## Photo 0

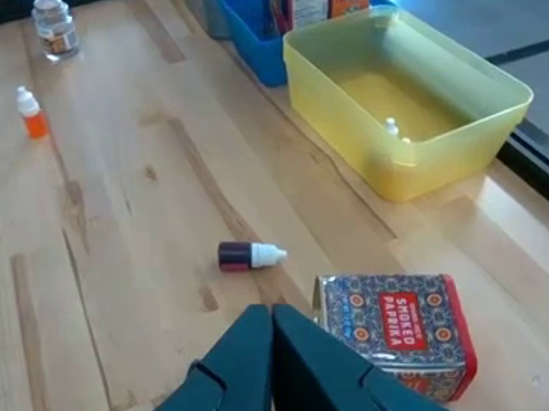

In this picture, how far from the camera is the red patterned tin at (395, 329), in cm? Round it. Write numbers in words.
Twenty-eight centimetres

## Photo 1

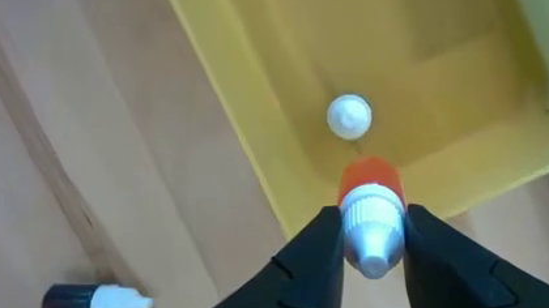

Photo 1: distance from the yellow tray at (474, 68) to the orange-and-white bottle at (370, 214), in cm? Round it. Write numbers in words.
Thirteen centimetres

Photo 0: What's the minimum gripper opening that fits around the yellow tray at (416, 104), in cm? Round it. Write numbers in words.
Twenty-one centimetres

